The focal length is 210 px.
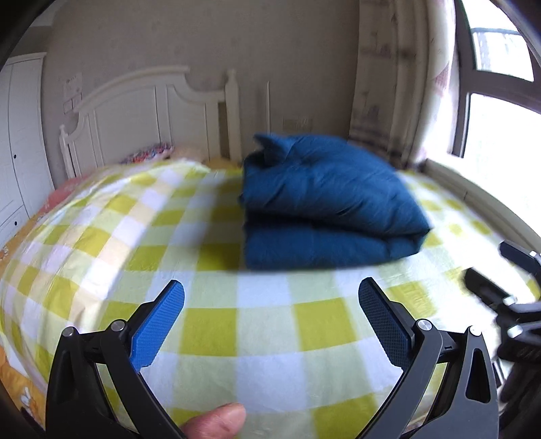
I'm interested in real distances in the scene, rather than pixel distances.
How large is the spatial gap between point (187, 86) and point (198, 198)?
97.0 cm

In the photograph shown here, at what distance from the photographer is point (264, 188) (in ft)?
0.654

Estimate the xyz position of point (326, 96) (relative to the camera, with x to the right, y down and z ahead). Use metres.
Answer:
(0.327, -0.765, 1.055)

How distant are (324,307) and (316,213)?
0.324 feet

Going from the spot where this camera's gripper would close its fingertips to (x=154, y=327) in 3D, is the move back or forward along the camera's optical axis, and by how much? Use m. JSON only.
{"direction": "back", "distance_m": 0.059}

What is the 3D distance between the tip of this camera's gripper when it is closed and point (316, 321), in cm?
9.3

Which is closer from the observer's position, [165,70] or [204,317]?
[204,317]

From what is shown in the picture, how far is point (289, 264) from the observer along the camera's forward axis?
0.231 m

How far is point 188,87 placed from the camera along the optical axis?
951mm

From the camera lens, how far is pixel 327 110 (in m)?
1.104

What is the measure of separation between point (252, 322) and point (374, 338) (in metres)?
0.121

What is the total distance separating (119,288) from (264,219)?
217 mm

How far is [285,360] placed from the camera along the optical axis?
153 millimetres

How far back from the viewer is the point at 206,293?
217mm

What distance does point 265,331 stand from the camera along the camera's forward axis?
0.588 feet

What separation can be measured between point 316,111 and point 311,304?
120.3 cm

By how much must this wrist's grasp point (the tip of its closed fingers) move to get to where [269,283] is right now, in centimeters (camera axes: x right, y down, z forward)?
(-0.2, 3.2, 9.9)

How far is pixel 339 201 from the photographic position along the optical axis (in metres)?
0.206

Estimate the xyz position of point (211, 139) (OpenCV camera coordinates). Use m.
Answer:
(-0.355, -0.500, 1.133)

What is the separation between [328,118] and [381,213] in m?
1.137

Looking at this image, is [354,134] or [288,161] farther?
[354,134]

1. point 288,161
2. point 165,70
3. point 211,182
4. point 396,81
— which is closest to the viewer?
point 288,161

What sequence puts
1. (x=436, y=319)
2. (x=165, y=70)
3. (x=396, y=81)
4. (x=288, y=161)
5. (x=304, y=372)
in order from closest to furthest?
(x=304, y=372) → (x=436, y=319) → (x=288, y=161) → (x=396, y=81) → (x=165, y=70)

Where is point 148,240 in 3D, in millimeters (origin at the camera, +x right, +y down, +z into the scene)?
(-201, 27, 298)

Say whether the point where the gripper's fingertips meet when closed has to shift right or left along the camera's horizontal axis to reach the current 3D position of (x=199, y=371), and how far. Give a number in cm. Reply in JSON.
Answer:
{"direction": "left", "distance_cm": 6.3}

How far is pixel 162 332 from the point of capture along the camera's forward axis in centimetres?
7.8

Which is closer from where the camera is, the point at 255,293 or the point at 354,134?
the point at 255,293
